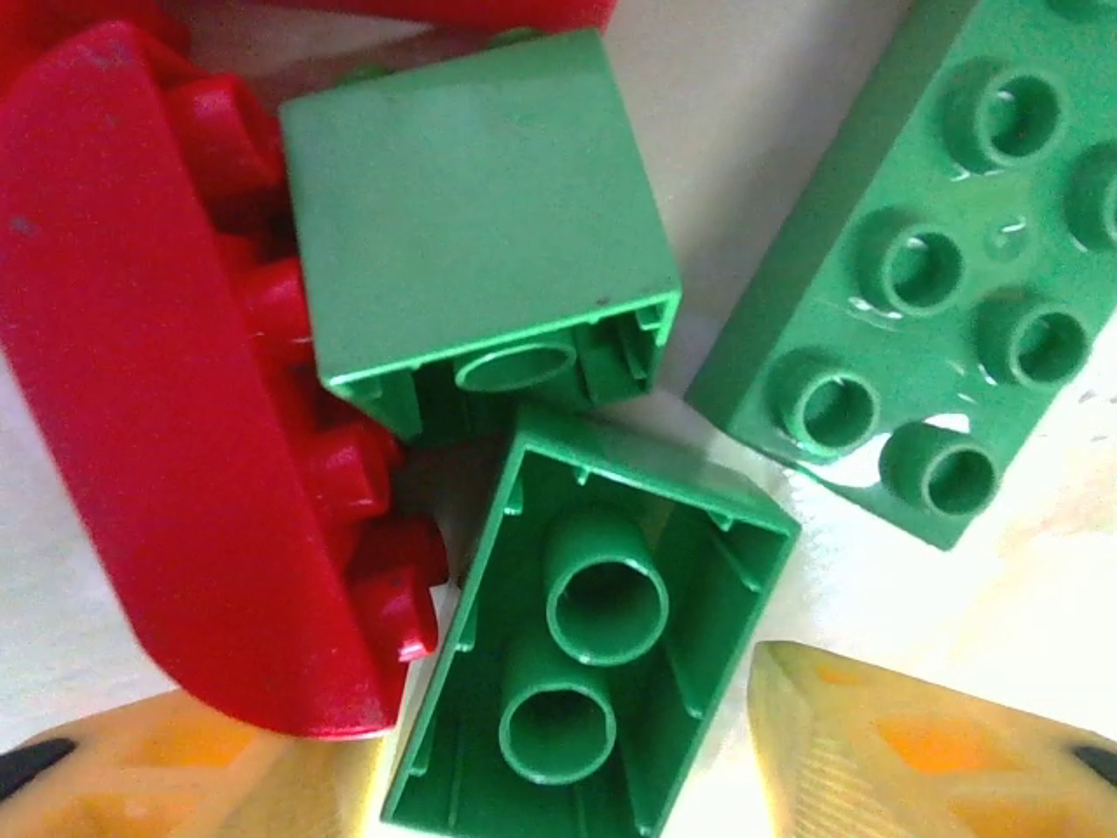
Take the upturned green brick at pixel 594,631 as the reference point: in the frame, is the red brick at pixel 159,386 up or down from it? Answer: up
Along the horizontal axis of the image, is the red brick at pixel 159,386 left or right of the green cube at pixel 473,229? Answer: left
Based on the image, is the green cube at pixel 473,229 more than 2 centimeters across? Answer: yes
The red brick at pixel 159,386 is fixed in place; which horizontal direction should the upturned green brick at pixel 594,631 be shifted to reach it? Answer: left
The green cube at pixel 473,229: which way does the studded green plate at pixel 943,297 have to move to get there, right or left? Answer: left
